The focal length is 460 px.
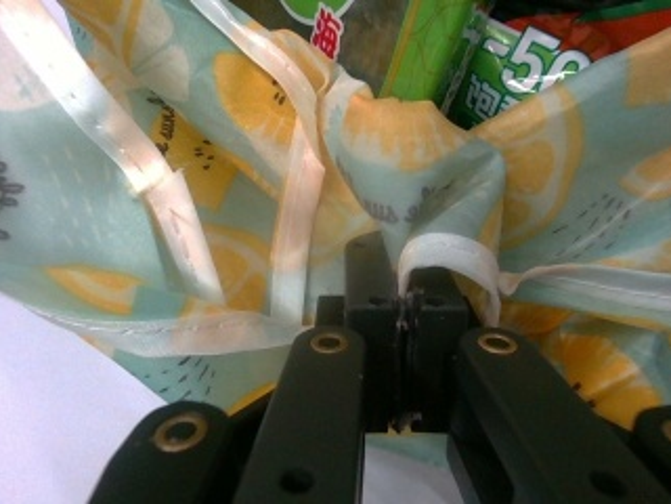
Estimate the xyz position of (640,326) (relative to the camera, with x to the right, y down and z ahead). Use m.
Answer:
(0.065, 0.016, 0.096)

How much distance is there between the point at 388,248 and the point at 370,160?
20mm

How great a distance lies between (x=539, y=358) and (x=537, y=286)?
33 mm

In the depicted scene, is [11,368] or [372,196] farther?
[11,368]

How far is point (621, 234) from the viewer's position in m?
0.096

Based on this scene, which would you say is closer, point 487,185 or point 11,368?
point 487,185

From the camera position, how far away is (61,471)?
13.1 centimetres

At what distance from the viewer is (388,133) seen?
0.089 m

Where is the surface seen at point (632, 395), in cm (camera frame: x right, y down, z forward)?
(6.2, 3.0, 9.4)

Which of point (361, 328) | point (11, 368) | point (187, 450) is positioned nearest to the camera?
point (187, 450)

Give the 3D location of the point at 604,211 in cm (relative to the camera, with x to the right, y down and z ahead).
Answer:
(5.7, -0.9, 9.6)

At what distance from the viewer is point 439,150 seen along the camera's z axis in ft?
0.286

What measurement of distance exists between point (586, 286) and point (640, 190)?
0.024 meters

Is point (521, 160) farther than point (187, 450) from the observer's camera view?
Yes

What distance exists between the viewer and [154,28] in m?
0.115

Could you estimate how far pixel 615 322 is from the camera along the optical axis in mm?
100

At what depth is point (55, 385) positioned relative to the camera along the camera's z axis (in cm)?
14.1

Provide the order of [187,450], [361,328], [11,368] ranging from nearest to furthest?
[187,450], [361,328], [11,368]

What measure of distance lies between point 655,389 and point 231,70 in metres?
0.122

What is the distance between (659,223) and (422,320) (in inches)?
2.32

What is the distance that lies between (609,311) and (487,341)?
0.131 feet

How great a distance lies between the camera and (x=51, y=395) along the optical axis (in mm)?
140

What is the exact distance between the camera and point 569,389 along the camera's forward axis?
0.061 meters
